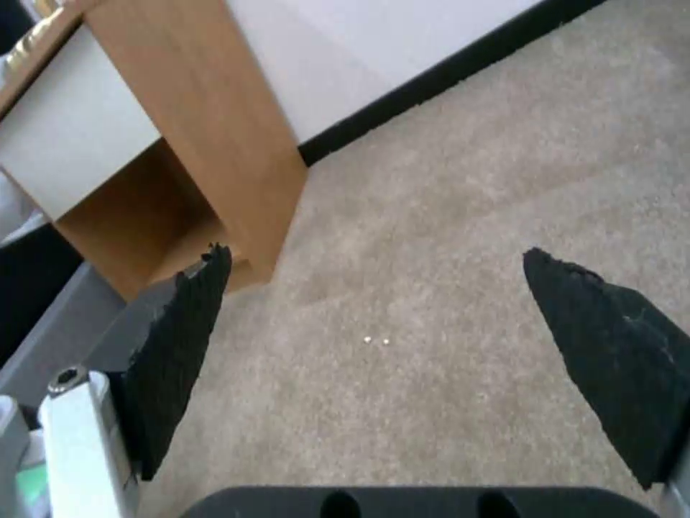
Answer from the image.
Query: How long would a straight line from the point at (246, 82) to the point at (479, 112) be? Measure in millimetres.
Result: 490
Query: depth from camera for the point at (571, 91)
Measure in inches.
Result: 21.5
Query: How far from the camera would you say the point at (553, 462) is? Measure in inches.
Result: 11.5
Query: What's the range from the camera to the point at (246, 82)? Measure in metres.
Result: 0.769
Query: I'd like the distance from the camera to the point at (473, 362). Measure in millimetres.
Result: 381
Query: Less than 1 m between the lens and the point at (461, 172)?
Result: yes
